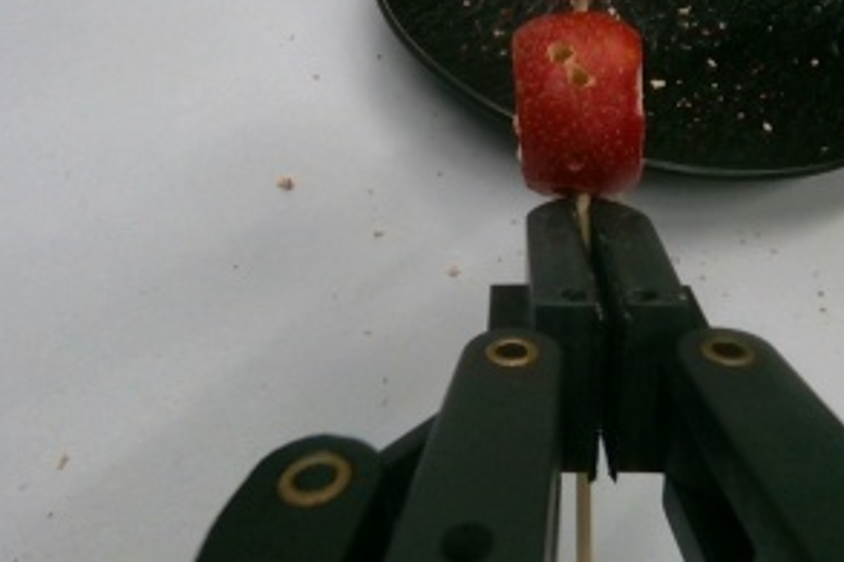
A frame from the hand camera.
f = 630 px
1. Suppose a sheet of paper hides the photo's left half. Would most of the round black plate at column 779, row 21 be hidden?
no
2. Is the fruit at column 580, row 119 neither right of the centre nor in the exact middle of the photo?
no
